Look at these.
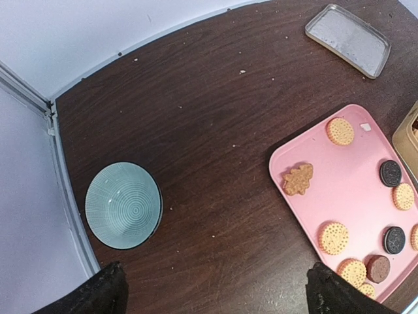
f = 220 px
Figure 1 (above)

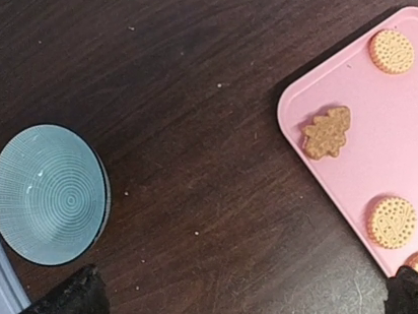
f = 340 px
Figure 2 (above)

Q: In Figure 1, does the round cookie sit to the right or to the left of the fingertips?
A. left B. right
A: B.
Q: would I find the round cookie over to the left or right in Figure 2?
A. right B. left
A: A.
